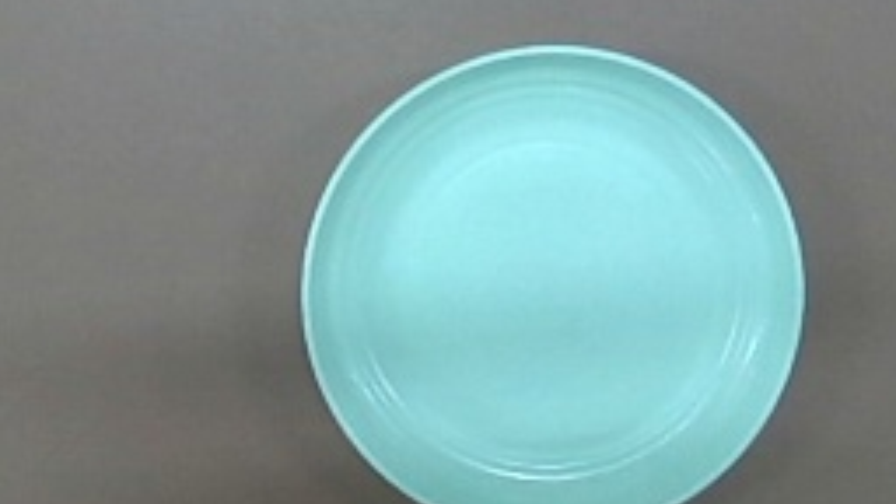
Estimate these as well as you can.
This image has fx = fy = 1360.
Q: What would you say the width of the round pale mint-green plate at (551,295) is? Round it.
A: I'd put it at 20 cm.
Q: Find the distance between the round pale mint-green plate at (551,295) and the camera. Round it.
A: Around 56 cm.
